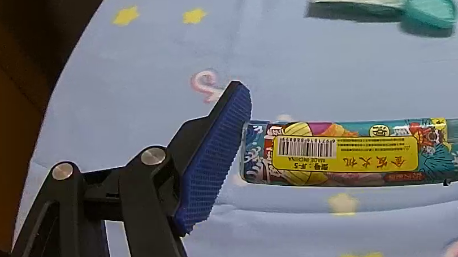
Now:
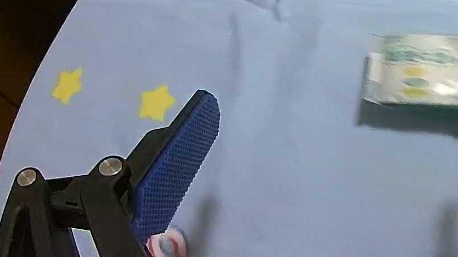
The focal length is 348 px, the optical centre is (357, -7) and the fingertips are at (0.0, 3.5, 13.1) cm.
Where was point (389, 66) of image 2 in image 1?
out of view
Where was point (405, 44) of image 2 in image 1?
out of view
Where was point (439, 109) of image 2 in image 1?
[348, 5]
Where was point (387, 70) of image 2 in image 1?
out of view
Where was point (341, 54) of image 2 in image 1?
out of view
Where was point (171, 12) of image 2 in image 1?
out of view
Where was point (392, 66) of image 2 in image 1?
out of view
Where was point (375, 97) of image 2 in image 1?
[315, 0]
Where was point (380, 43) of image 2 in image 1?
out of view
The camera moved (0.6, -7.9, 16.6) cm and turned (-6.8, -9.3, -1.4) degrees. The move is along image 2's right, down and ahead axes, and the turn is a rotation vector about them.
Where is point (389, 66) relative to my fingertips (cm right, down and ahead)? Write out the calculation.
In image 1: out of view, so can't triangulate
Estimated depth ≈ 16.2 cm
Right of the camera = (x - centre x) * depth / focal length = (389 - 357) * 16.2 / 348 = 1.5 cm
Down from the camera = (y - centre y) * depth / focal length = (66 - (-7)) * 16.2 / 348 = 3.4 cm
Offset = (right, down, depth) - fingertips = (1.5, 3.4, 16.2) - (0.0, 3.5, 13.1) = (1.5, -0.1, 3.1) cm
If I closed now, would that point be between the fingertips? no
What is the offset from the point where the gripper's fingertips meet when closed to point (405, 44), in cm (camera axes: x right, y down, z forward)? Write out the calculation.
In image 1: out of view, so can't triangulate
Estimated depth ≈ 17.0 cm
Right of the camera = (x - centre x) * depth / focal length = (405 - 357) * 17.0 / 348 = 2.3 cm
Down from the camera = (y - centre y) * depth / focal length = (44 - (-7)) * 17.0 / 348 = 2.5 cm
Offset = (right, down, depth) - fingertips = (2.3, 2.5, 17.0) - (0.0, 3.5, 13.1) = (2.3, -1.0, 3.9) cm
If I closed now, would that point be between the fingertips? no
